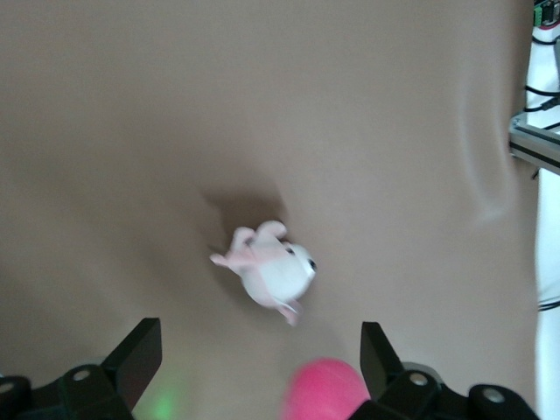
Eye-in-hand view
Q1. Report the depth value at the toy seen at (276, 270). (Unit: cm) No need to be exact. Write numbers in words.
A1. fifty centimetres

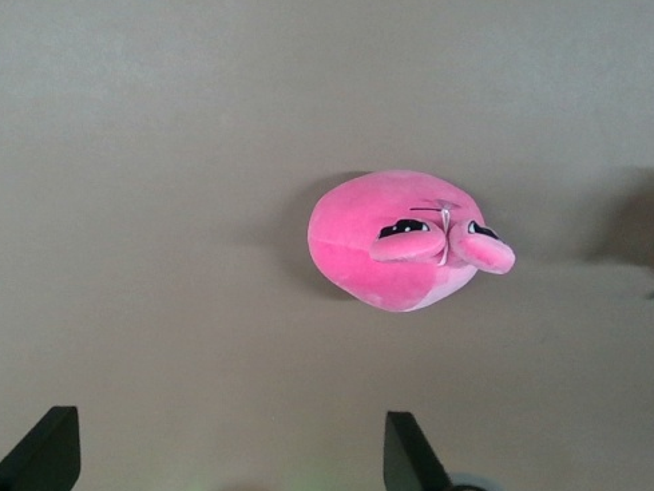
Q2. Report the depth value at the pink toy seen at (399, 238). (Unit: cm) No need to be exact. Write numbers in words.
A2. forty-four centimetres

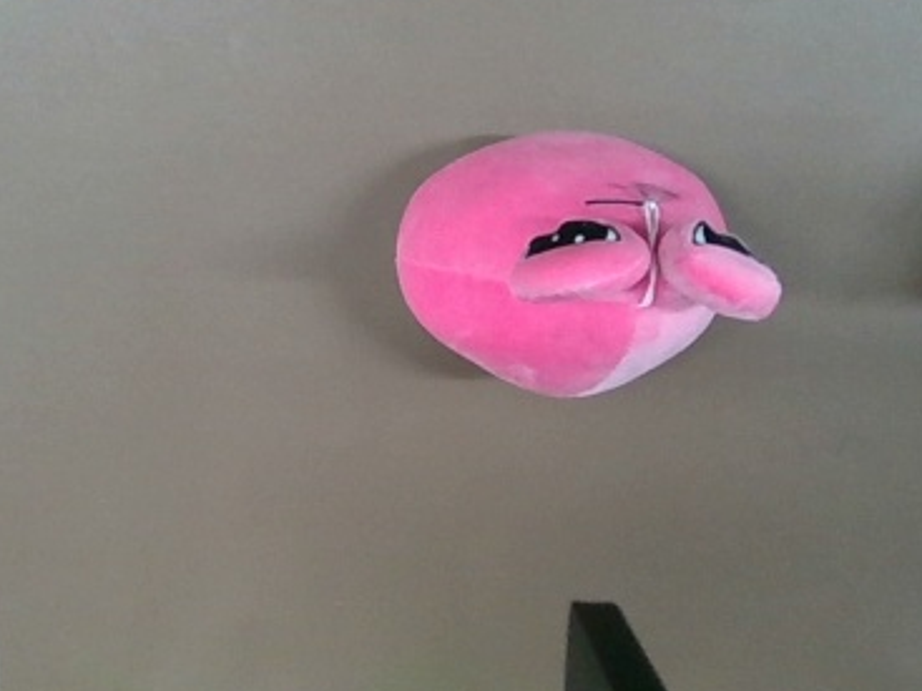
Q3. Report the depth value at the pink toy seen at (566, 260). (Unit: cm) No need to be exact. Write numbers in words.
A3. forty-four centimetres

